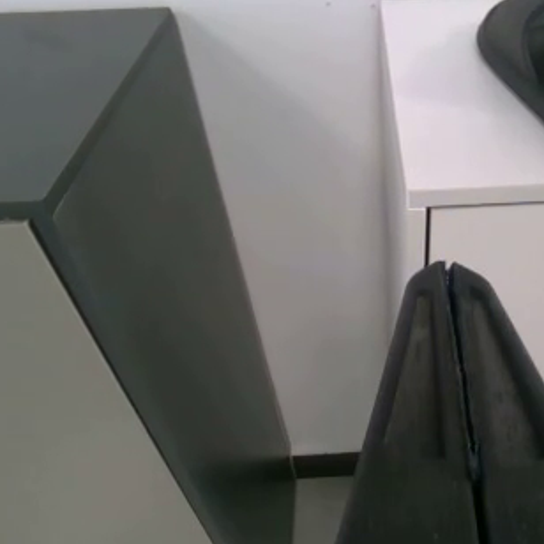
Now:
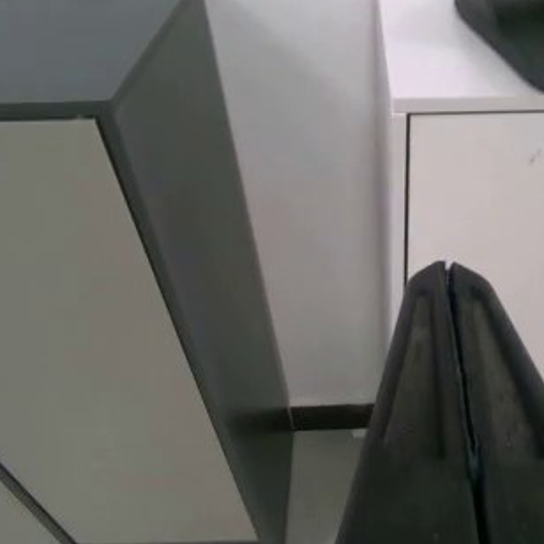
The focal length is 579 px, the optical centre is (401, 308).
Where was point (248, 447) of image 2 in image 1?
[244, 530]
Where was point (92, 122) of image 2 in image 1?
[24, 224]
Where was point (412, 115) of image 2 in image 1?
[433, 209]
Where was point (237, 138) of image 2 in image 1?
[225, 187]
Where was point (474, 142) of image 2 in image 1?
[510, 236]
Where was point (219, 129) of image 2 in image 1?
[202, 183]
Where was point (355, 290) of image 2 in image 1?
[361, 341]
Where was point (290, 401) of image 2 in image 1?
[292, 450]
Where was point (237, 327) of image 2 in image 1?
[229, 400]
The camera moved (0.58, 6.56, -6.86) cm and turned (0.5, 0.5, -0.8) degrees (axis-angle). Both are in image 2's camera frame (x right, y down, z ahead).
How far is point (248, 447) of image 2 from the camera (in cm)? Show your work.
Match in image 1: (244, 530)
Lens distortion: small
With the camera's turn undone = (244, 530) rotated by (-0.5, -0.5, 0.8) degrees = (235, 534)
Disparity in y = 534 − 447 = 87 px
Pixels from centre = 534 − 308 = 226 px
Depth = (focal length × move down − pixels from centre × move ahead) ÷ disparity = (579 × 6.56 − 226 × (-6.86)) ÷ 87 = (3798.24 − (-1550.36)) ÷ 87 = 5348.6 ÷ 87 = 61.5 cm
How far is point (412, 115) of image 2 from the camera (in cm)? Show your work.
Match in image 1: (433, 209)
Lens distortion: small
With the camera's turn undone = (433, 209) rotated by (-0.5, -0.5, 0.8) degrees = (429, 215)
Disparity in y = 215 − 115 = 100 px
Pixels from centre = 215 − 308 = -93 px
Depth = (focal length × move down − pixels from centre × move ahead) ÷ disparity = (579 × 6.56 − (-93) × (-6.86)) ÷ 100 = (3798.24 − 637.98) ÷ 100 = 3160.26 ÷ 100 = 31.6 cm
